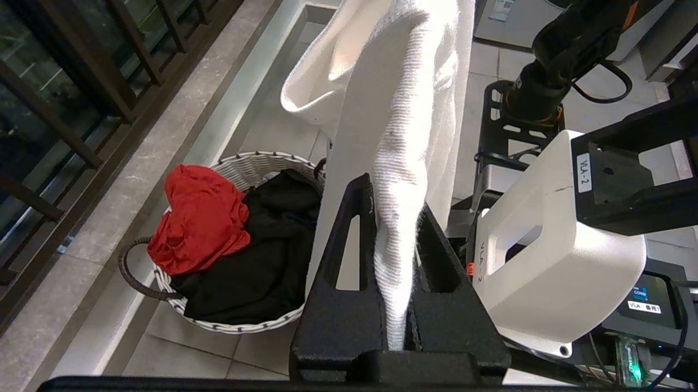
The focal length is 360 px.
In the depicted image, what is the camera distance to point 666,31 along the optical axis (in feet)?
4.058

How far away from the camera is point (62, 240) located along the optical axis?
637 millimetres

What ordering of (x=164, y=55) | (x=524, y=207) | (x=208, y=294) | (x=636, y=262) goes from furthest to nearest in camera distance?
(x=164, y=55), (x=208, y=294), (x=524, y=207), (x=636, y=262)

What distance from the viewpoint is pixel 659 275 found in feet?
1.581

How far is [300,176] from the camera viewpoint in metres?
0.683

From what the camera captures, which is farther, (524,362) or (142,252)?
(142,252)

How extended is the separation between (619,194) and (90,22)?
0.894 meters

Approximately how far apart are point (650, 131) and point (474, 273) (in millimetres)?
267

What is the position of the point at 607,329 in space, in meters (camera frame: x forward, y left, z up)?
(0.439, -0.321, -0.161)

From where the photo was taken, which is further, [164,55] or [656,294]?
[164,55]

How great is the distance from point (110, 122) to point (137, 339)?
19.94 inches

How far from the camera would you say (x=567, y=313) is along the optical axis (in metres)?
0.367

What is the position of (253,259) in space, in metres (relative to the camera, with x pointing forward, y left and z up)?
(0.618, 0.170, -0.102)

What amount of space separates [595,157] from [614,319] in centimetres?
26.3

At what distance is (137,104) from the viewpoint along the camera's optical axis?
31.02 inches

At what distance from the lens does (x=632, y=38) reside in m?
1.308

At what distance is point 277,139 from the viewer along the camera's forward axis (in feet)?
3.696

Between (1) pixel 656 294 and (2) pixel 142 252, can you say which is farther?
(2) pixel 142 252

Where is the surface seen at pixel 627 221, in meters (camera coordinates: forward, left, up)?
(0.268, -0.211, -0.015)

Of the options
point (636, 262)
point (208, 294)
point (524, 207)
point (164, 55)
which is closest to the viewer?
point (636, 262)

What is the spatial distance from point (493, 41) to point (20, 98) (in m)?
1.396

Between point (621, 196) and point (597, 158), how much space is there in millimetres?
42

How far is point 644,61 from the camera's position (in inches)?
52.14
